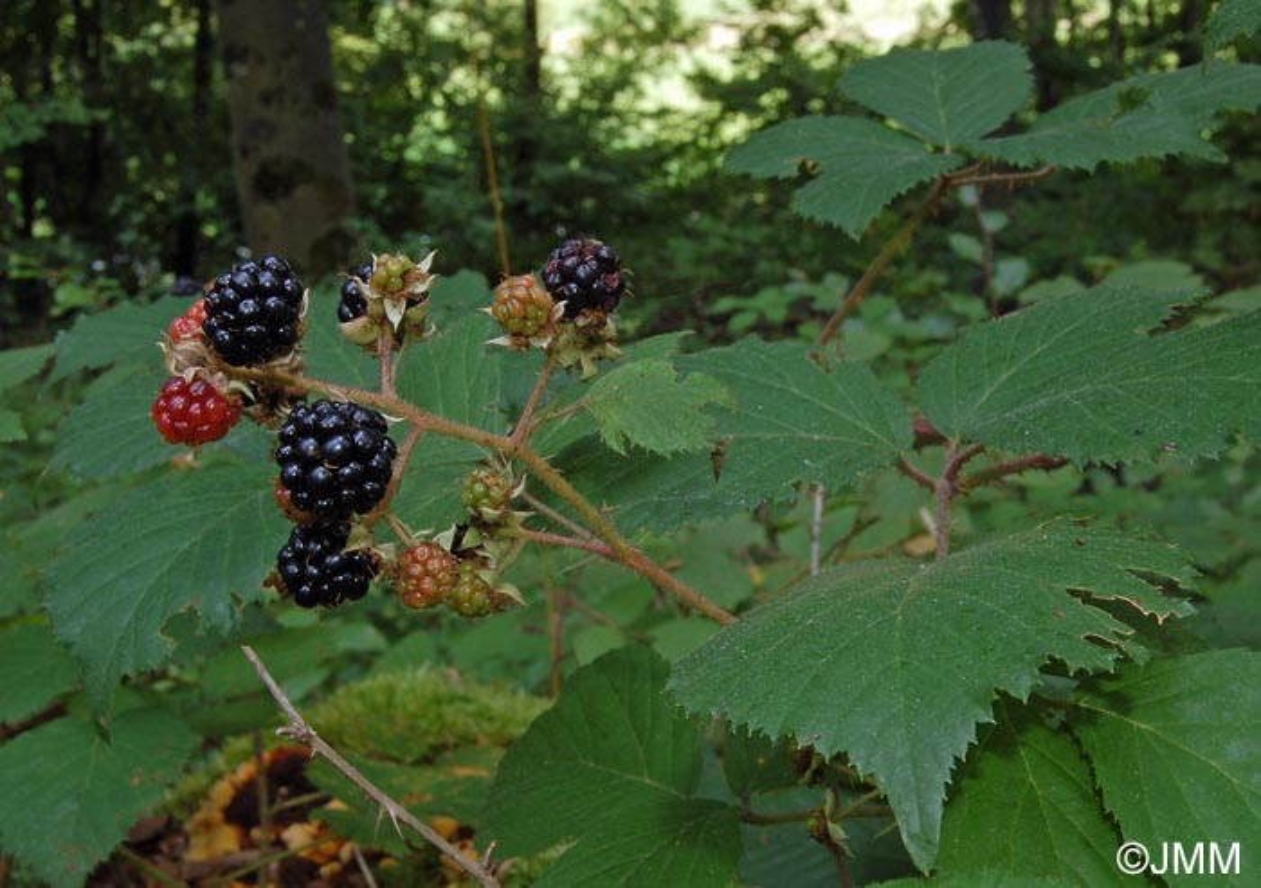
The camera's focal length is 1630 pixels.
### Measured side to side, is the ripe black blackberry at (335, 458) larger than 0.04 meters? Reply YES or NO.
NO

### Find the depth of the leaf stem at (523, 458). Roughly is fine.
around 0.24 meters

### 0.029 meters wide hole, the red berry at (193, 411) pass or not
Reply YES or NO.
YES

